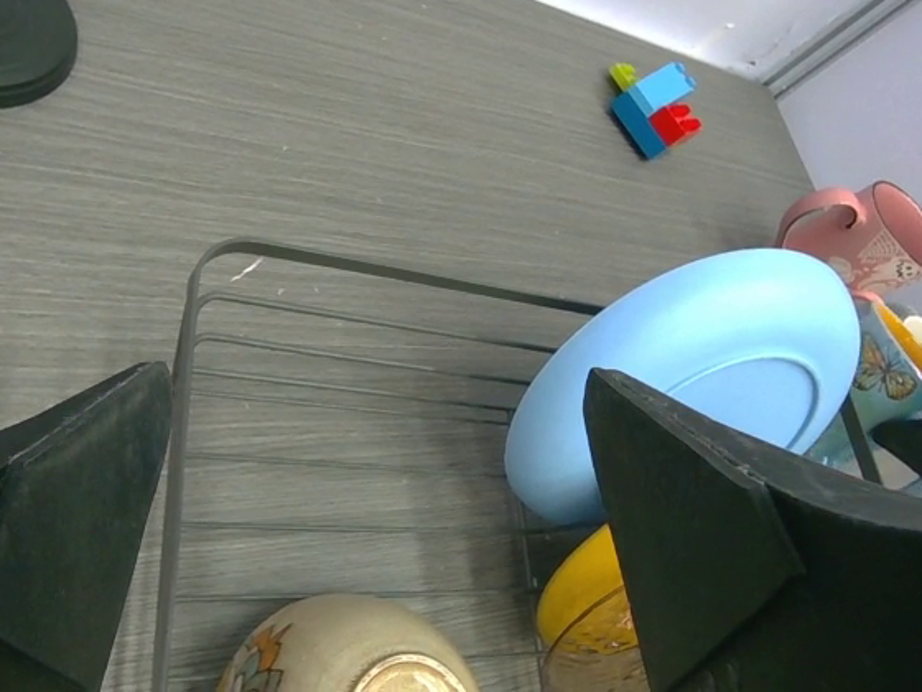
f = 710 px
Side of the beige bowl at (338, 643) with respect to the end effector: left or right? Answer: Left.
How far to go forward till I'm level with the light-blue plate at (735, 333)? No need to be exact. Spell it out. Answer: Four inches.
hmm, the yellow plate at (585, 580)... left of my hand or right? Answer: Right.
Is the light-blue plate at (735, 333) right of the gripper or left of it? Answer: Right.
